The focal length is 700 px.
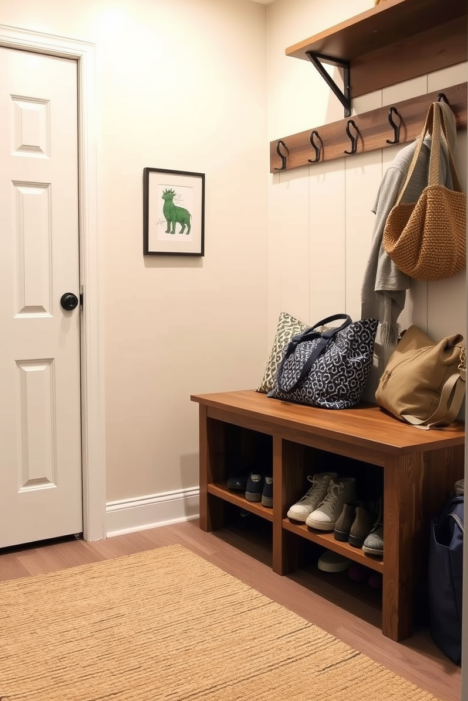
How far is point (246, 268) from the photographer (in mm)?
3359

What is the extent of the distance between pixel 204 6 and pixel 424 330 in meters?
1.80

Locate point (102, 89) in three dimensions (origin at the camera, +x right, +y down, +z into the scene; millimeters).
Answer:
(-544, -1083, 2898)

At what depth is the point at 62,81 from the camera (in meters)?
2.81

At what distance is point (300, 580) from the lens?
2495 millimetres

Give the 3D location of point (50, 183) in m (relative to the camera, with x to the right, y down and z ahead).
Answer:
(-0.74, -0.68, 2.81)

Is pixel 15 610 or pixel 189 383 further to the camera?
pixel 189 383

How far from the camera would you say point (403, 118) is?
258 centimetres

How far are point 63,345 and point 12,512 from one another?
70 centimetres

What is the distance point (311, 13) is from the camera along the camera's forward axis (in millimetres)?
3081

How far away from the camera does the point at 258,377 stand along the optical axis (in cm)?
344

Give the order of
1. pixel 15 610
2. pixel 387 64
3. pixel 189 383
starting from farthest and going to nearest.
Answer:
pixel 189 383, pixel 387 64, pixel 15 610

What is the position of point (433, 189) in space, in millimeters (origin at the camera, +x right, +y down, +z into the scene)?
(637, -516, 2229)

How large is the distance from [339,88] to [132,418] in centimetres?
167

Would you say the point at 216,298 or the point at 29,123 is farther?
the point at 216,298

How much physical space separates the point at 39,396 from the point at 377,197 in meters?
1.54

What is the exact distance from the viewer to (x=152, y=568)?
8.52ft

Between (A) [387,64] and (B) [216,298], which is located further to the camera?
(B) [216,298]

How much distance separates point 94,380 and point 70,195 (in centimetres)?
77

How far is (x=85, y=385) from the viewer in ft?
9.54

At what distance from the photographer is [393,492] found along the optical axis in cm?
202

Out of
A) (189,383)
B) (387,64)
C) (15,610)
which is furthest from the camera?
(189,383)

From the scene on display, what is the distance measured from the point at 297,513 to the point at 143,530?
894 millimetres
